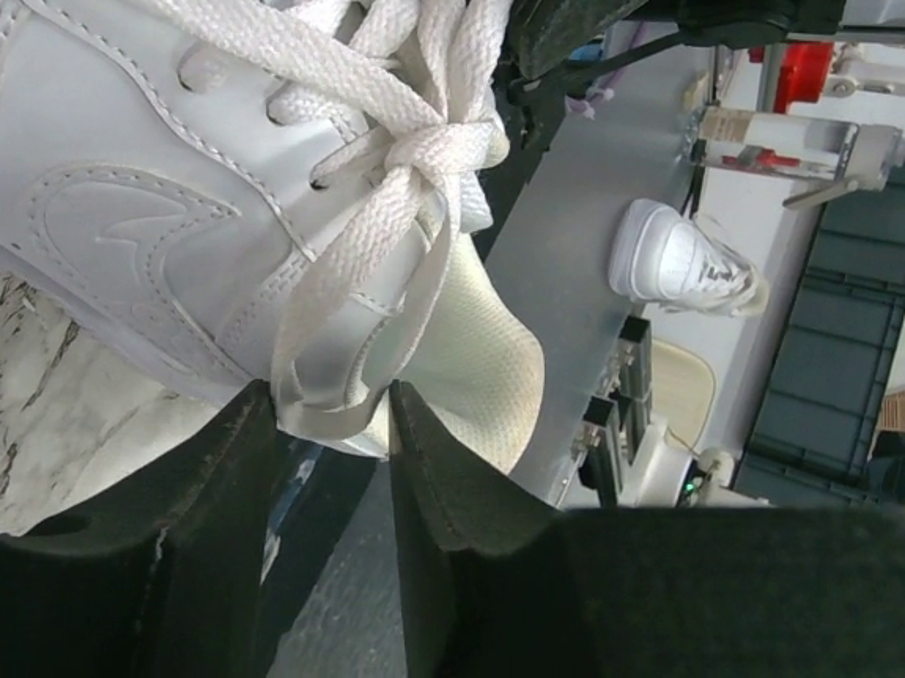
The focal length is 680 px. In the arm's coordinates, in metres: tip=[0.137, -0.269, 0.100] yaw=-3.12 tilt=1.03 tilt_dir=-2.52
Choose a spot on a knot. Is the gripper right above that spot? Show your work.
Knot: pixel (444, 153)
Where the gripper would land: (330, 394)
Error right in the image ~ -0.006 m (as if seen from straight overhead; perspective puts the point's pixel right of the landing spot)
Error up in the image ~ 0.055 m
Image right, in the arm's axes = (cos(yaw), sin(yaw)) = (cos(-3.12), sin(-3.12)) = (-1.000, -0.022)
Image up, in the arm's axes = (-sin(yaw), cos(yaw)) = (0.022, -1.000)
Move = error right * image right + error up * image up = -0.006 * (-1.000, -0.022) + 0.055 * (0.022, -1.000) = (0.007, -0.055) m
Goal = tip + move = (0.137, -0.269) + (0.007, -0.055) = (0.144, -0.324) m
Length of the move = sqrt(0.007**2 + (-0.055)**2) = 0.055 m
Lined up (within 0.02 m)? 0.055 >= 0.02, so no
